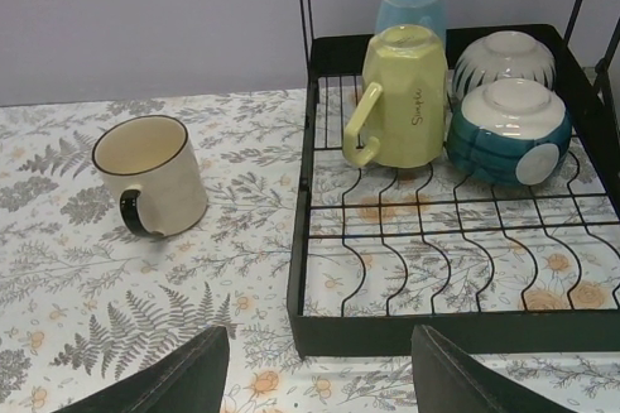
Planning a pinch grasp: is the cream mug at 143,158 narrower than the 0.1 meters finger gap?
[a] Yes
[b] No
[a]
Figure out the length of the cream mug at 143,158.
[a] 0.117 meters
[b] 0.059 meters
[a]
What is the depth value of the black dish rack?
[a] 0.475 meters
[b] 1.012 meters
[a]
